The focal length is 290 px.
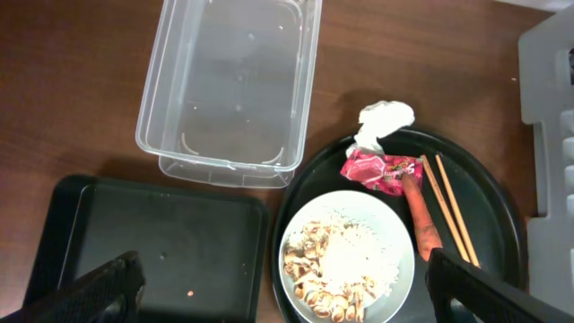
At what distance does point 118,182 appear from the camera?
389 millimetres

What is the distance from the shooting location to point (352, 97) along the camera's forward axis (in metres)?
0.46

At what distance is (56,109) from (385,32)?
52.4cm

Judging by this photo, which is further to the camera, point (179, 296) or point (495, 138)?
point (495, 138)

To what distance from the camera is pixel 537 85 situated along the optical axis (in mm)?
459

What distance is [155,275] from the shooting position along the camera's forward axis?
0.38 meters

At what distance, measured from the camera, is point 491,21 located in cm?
51.0

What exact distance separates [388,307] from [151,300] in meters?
0.32

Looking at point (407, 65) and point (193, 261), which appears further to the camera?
point (407, 65)

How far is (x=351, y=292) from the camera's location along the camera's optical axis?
1.290 feet

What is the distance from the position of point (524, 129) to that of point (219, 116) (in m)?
0.50

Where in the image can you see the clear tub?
(228, 90)

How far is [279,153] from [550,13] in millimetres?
560

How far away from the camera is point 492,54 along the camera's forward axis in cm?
49.9

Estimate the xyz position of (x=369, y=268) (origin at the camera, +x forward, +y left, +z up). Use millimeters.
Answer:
(403, -114, -147)

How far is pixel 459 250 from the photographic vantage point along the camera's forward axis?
1.395 feet

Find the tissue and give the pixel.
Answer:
(384, 121)

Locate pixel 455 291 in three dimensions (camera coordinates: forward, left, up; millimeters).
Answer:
(81, -47, -36)

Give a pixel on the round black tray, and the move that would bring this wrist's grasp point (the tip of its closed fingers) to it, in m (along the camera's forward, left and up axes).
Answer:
(492, 211), offset (0.343, -0.313, -0.040)
